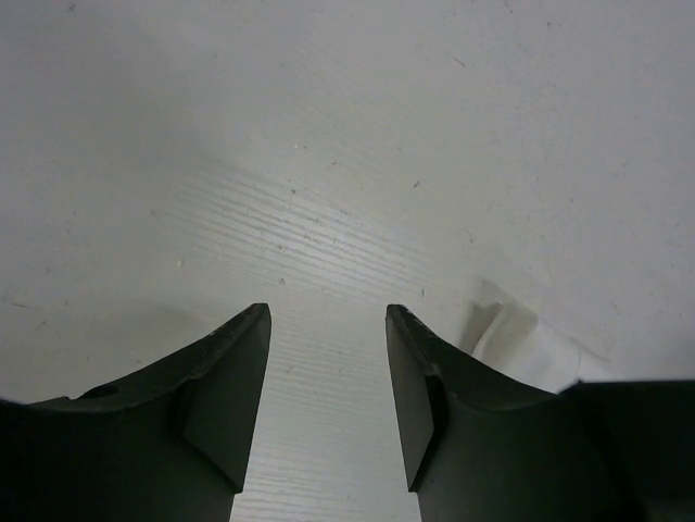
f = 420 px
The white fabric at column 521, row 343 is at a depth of 10.4 inches.
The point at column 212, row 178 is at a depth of 7.7 inches.
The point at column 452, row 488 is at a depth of 2.8 inches.
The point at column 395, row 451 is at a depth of 9.8 inches.
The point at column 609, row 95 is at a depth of 13.5 inches.
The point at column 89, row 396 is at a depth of 2.9 inches.
